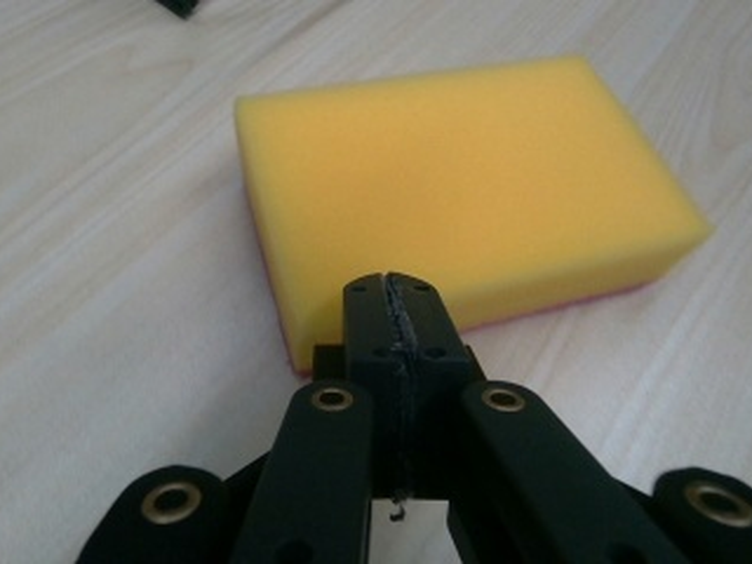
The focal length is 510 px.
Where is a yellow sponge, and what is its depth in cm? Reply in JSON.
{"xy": [478, 179], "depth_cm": 11.6}
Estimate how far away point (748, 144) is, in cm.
18.4
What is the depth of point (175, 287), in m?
0.140
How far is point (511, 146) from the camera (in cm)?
13.7
